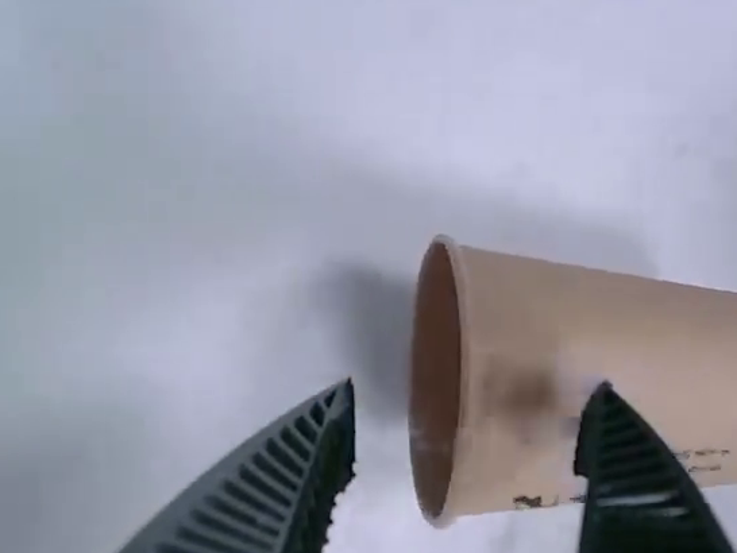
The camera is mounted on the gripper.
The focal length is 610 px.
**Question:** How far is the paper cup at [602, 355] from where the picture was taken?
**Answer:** 14.0 centimetres or so.

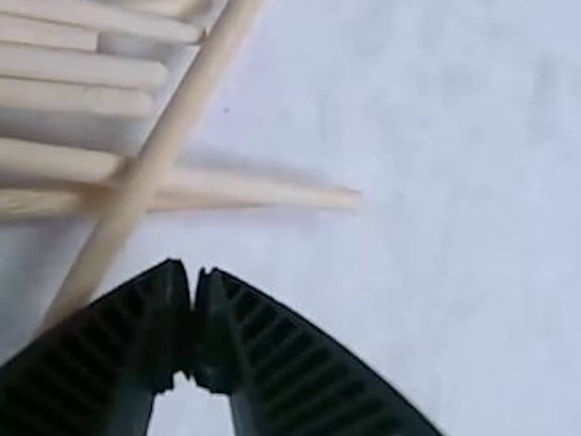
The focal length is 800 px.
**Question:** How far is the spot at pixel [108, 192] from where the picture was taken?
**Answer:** 14.9 centimetres or so.

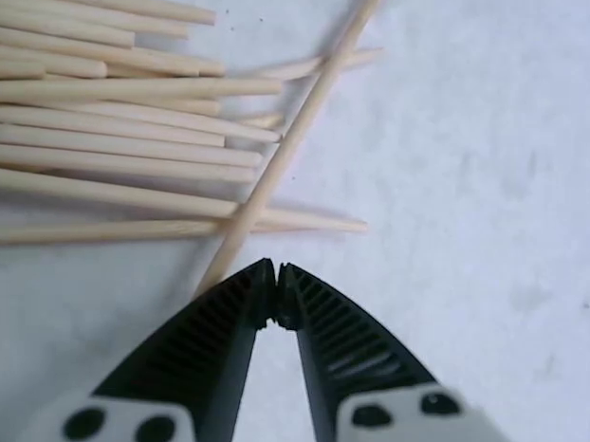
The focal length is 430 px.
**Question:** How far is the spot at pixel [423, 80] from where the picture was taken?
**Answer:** 17.3 centimetres or so.

